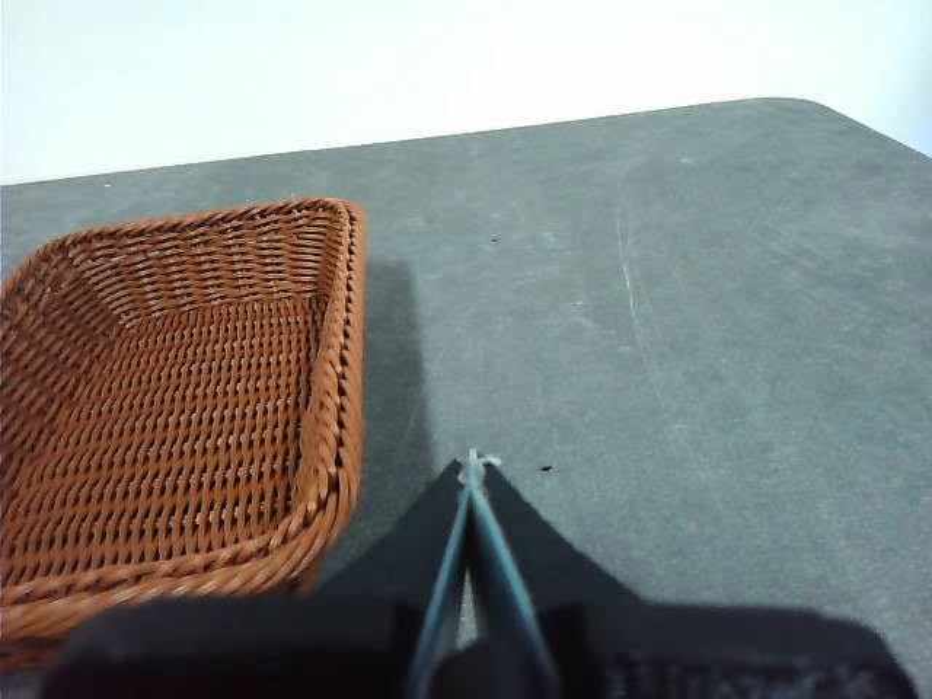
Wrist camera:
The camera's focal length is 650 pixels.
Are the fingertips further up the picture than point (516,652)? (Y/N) Y
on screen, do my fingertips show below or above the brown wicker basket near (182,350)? below
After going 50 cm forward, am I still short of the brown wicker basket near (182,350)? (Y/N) N
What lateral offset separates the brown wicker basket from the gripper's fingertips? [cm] left by 16.7
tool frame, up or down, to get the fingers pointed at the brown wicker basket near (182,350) down
